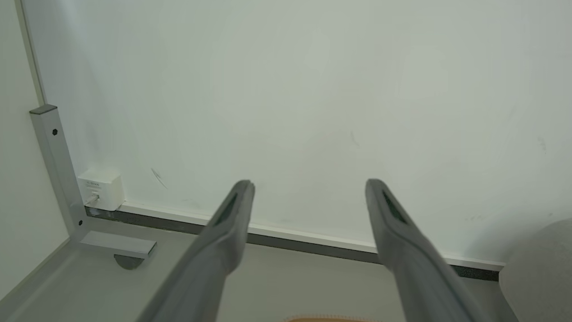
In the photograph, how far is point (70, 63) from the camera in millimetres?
616

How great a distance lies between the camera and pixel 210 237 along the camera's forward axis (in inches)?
3.15

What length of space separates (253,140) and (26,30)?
1.455 ft

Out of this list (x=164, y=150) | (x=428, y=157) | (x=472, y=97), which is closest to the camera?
(x=472, y=97)

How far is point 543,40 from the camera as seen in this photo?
480mm

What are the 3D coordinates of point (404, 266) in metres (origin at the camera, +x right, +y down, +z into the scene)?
(0.032, 0.028, 0.071)

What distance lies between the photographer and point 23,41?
1.536 ft

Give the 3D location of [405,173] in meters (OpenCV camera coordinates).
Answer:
(0.288, 0.031, 0.642)

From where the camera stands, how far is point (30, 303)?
56.4 centimetres

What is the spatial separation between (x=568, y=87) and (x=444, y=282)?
73.0 centimetres

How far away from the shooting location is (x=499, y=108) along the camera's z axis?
54.7 cm

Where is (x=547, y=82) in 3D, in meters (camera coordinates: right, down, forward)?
(0.533, -0.161, 0.512)

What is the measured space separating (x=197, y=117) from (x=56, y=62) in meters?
0.330

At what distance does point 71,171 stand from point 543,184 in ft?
3.524

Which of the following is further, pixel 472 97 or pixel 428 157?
pixel 428 157

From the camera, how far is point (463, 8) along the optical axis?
1.569ft

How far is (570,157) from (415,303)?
2.647ft

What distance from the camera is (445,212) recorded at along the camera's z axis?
2.220 feet

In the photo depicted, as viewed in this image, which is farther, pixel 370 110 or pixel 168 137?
pixel 168 137

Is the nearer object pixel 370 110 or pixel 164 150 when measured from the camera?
pixel 370 110

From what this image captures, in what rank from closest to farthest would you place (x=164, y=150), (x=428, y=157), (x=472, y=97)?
(x=472, y=97) → (x=428, y=157) → (x=164, y=150)

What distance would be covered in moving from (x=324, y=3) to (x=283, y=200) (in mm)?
454

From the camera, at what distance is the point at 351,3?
50.1 centimetres
